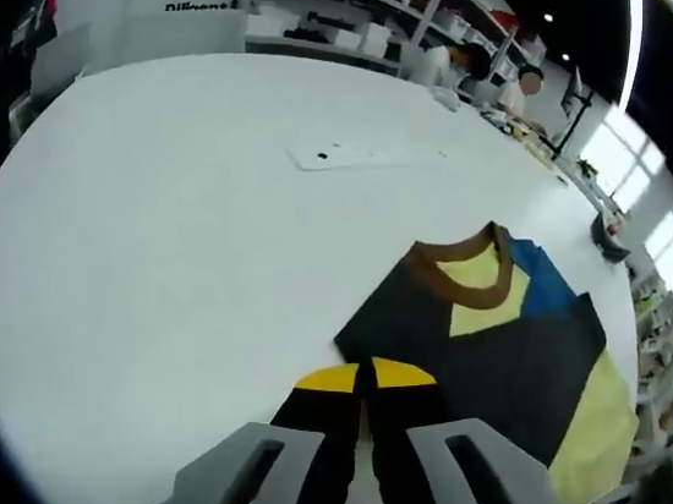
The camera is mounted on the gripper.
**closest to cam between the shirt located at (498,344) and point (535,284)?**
shirt located at (498,344)

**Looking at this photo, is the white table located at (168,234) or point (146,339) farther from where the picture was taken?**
white table located at (168,234)

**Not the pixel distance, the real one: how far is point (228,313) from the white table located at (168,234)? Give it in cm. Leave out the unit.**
7.1

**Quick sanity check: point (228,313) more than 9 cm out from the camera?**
Yes.

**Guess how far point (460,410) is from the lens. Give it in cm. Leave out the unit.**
11.8

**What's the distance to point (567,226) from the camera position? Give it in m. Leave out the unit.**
0.421

